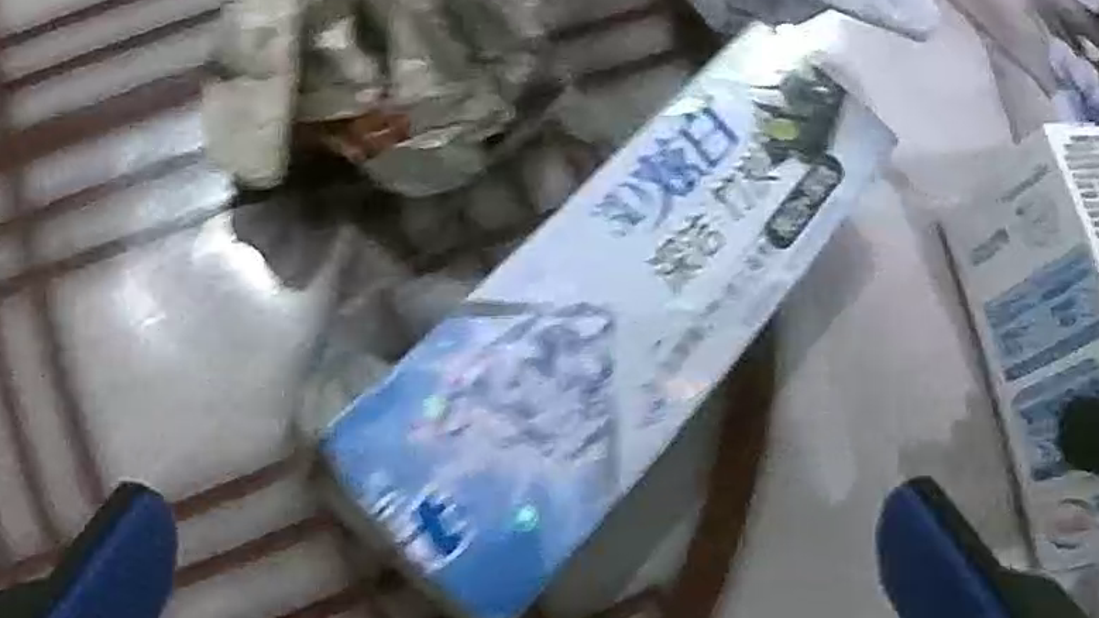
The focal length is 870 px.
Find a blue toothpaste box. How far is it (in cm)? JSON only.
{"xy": [493, 450], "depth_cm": 15.1}
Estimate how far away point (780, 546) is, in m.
0.191
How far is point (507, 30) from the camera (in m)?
0.175
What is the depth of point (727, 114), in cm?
19.0
